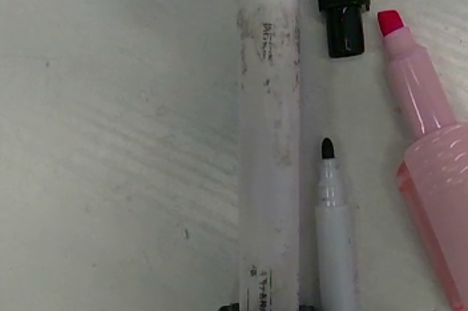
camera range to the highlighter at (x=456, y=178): 12.3 centimeters.
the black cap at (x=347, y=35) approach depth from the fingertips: 3.5 centimeters.
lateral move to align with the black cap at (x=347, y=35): Right by 1.9 centimeters.
